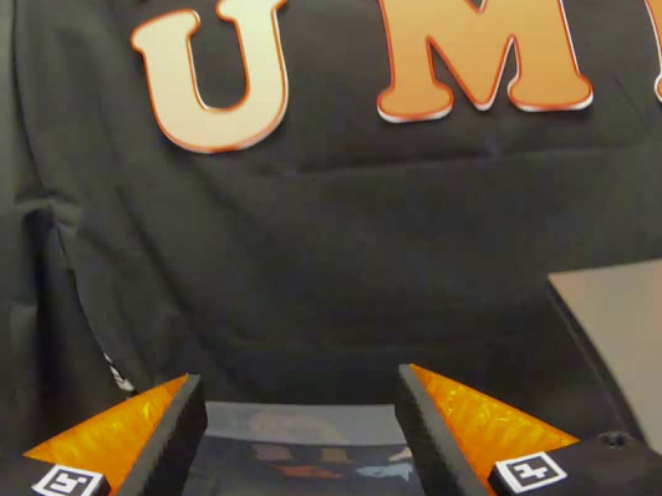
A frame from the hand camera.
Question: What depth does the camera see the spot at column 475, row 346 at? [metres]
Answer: The camera is 0.725 m from the spot at column 475, row 346.

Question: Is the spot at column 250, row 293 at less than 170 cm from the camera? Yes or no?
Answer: Yes.

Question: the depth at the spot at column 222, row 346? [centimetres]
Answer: Roughly 86.6 cm.

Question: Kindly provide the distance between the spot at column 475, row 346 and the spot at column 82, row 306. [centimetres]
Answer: Estimated: 83.3 cm.

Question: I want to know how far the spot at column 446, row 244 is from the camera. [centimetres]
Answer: The depth is 67.8 cm.

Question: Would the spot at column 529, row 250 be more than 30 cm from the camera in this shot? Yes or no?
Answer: Yes.

